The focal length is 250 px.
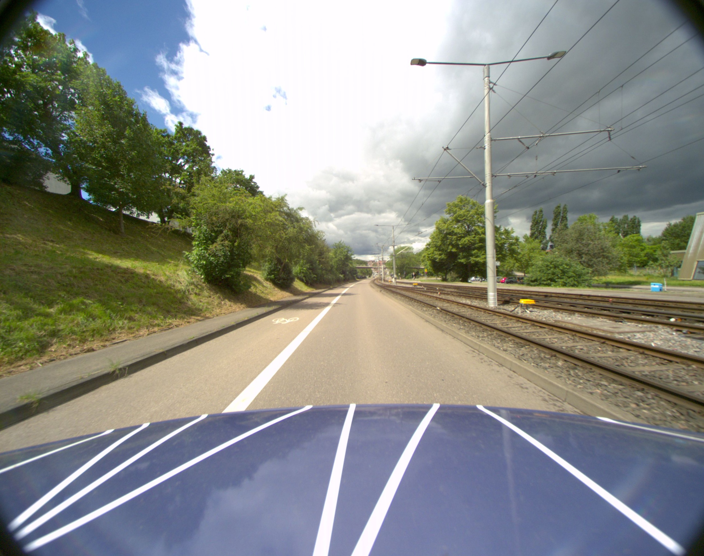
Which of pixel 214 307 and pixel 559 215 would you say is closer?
pixel 214 307

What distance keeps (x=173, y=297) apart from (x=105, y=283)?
211 centimetres

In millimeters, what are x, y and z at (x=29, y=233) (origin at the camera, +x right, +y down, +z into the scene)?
(-13018, -1887, 9930)

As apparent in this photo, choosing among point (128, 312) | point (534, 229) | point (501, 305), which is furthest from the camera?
point (534, 229)

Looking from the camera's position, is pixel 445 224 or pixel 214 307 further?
pixel 445 224

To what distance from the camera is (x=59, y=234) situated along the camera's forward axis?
37.4 feet

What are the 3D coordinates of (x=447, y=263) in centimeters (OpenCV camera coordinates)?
(2024, -378, 5319)

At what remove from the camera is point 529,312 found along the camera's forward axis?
9.05 m

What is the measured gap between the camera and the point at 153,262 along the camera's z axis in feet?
44.6

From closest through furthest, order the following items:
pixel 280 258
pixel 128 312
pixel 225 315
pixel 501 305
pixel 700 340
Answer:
pixel 700 340, pixel 128 312, pixel 225 315, pixel 501 305, pixel 280 258

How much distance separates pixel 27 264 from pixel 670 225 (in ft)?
373

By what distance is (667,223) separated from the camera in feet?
221

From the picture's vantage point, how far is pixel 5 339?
4588 millimetres

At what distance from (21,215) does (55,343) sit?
11.9 m

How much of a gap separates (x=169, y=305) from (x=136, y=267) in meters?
3.69

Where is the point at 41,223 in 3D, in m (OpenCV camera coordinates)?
(-14.67, -2.67, 11.63)

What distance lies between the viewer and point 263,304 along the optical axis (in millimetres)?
14526

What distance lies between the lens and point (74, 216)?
14690mm

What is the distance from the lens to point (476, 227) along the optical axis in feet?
124

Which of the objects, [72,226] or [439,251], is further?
[439,251]

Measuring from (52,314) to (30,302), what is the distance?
52 centimetres

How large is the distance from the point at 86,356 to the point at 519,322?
431 inches

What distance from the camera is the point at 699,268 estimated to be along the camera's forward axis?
3590 cm
